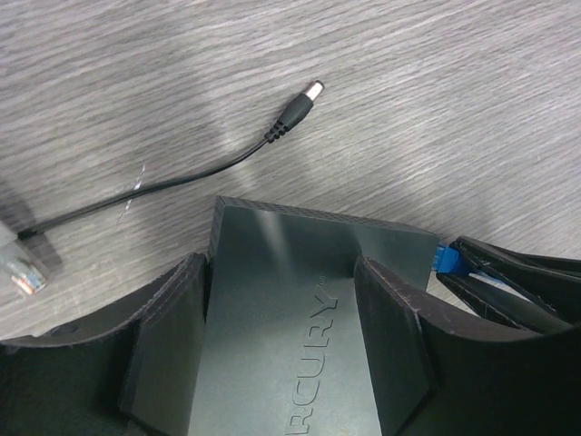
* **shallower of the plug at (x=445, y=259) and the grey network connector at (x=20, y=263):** The grey network connector
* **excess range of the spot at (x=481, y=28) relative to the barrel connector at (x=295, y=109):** 1.0in
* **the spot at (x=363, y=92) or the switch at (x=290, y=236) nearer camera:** The switch at (x=290, y=236)
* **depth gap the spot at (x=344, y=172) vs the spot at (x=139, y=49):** 1.3in
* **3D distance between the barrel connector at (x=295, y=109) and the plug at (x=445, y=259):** 4.0in
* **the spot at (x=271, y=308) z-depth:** 5.5in
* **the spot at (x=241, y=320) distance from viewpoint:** 5.4in
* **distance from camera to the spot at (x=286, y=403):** 6.0in
